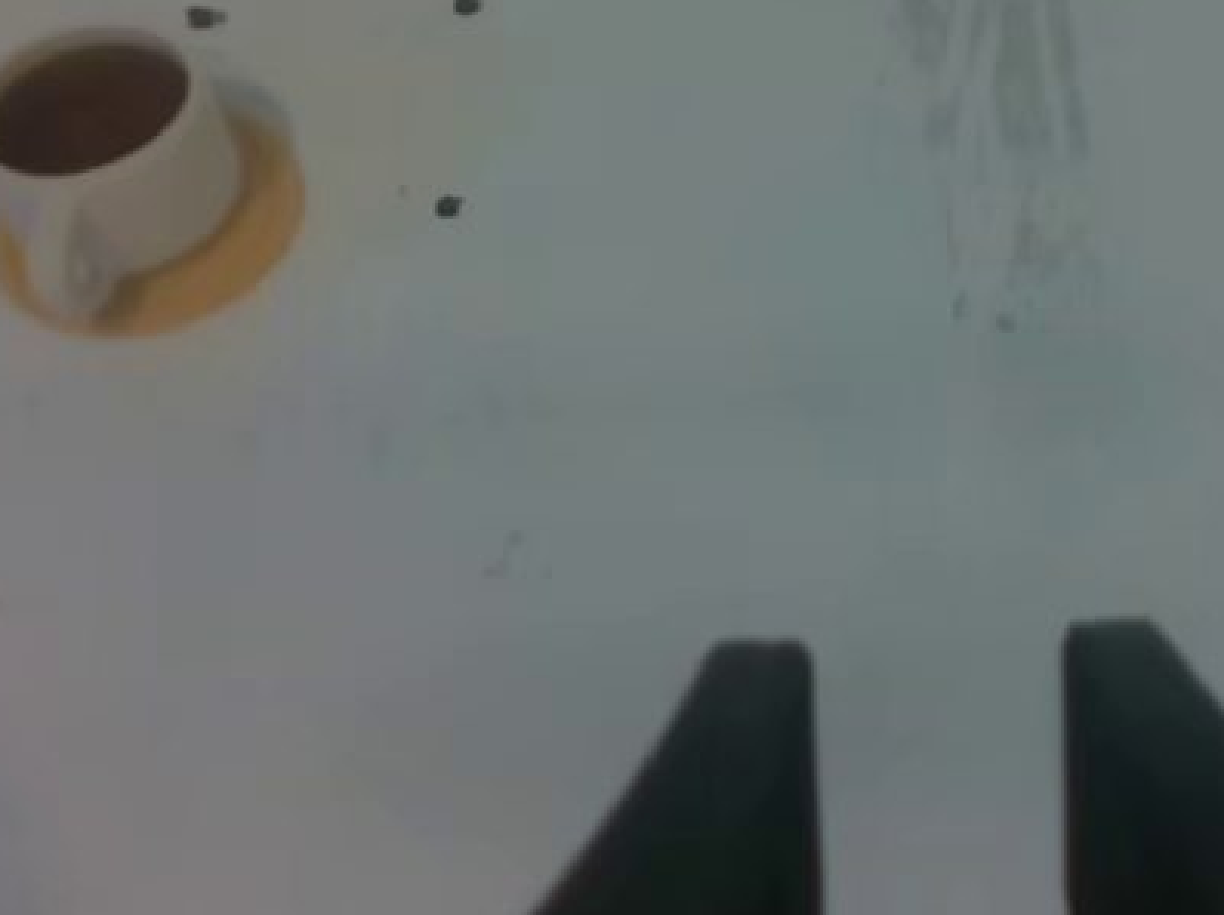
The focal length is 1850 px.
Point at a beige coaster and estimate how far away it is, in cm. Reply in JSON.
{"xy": [220, 272], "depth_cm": 44.7}
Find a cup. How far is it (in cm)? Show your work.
Pixel: (103, 149)
Endpoints: (51, 39), (159, 267)
Apparent size = √((159 − 51)² + (267 − 39)²) = 252 px
Actual size ≈ 6.3 cm
Distance = focal length × actual size ÷ apparent size = 1850 × 6.3 ÷ 252 = 46.2 cm
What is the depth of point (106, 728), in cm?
37.5
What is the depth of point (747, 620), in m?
0.389
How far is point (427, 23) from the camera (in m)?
0.506
